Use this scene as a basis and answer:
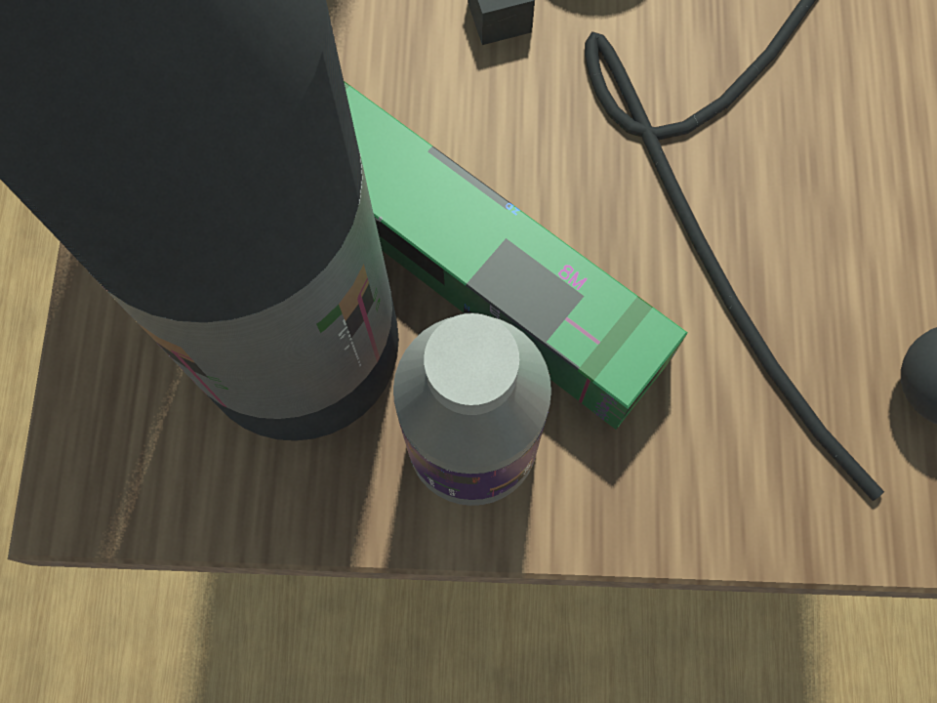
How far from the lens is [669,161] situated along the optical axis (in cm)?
47.9

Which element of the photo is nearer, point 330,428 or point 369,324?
point 369,324

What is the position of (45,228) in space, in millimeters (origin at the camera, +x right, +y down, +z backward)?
(-590, -171, -1450)

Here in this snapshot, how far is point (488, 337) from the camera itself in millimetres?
328

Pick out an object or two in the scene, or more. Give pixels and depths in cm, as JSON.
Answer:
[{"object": "box", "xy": [509, 268], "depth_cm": 42.3}]

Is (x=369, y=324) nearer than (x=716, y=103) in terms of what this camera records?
Yes

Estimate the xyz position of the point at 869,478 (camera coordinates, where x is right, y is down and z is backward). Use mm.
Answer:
(165, 52, -429)

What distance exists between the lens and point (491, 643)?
1.281 meters

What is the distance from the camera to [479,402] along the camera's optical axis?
1.057ft

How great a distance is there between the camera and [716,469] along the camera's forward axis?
17.18 inches

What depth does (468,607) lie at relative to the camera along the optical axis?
1294 mm

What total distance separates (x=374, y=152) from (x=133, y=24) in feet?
0.811

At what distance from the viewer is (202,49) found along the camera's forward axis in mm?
204

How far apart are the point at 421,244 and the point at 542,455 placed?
0.334ft

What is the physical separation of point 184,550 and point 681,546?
0.670 ft

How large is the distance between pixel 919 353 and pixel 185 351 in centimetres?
28.6

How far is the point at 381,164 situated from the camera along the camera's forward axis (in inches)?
17.23

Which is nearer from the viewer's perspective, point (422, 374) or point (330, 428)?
point (422, 374)
